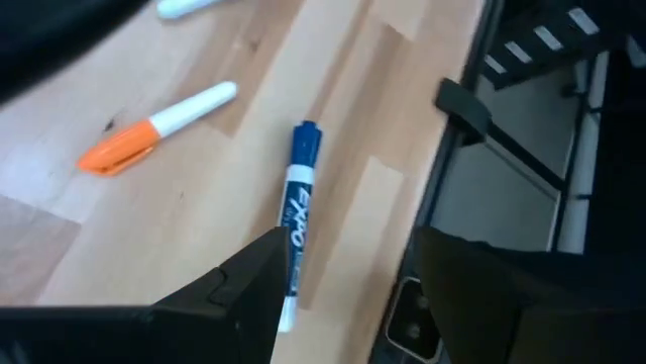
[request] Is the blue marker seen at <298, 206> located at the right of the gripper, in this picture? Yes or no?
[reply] no
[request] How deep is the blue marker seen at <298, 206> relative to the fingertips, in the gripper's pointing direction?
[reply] 3.0 in along the approach axis.
